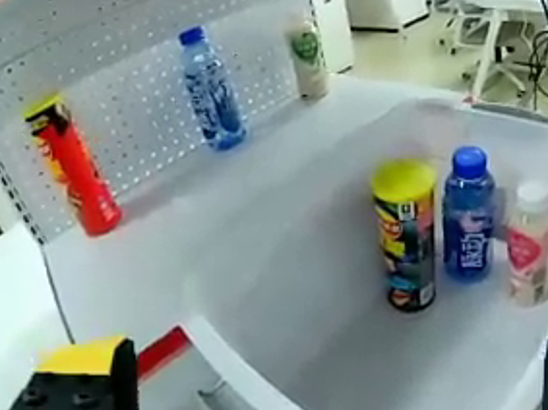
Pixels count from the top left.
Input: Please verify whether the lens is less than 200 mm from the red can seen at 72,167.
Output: No
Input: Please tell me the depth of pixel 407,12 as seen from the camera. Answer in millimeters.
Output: Approximately 4090 mm
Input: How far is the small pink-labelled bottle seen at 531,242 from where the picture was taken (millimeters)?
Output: Approximately 393 mm
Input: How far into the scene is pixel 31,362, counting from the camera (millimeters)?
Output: Approximately 627 mm
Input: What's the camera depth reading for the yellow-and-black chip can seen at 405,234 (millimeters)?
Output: Approximately 429 mm
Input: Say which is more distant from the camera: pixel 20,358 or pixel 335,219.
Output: Pixel 20,358
